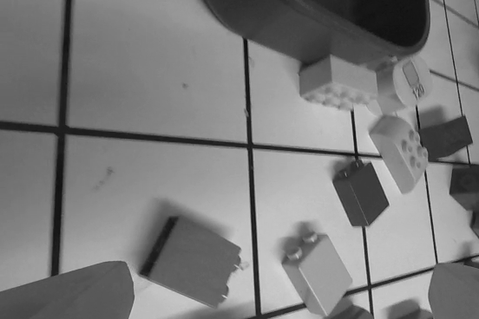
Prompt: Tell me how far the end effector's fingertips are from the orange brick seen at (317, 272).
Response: 12 cm

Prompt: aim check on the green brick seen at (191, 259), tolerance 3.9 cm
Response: no

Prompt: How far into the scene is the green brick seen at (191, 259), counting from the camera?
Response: 16 cm

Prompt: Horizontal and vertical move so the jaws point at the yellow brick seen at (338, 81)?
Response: 4 cm to the right, 2 cm up

